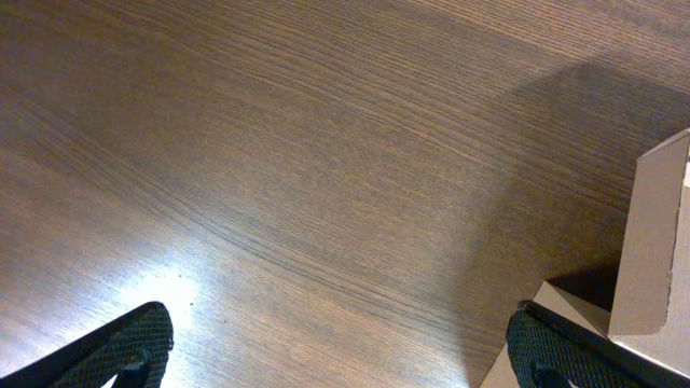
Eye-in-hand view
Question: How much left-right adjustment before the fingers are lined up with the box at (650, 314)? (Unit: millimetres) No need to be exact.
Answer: Right by 166 millimeters

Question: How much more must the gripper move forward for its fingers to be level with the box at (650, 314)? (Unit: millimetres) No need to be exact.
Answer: 70 millimeters

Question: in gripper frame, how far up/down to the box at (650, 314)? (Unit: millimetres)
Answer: Down by 68 millimeters

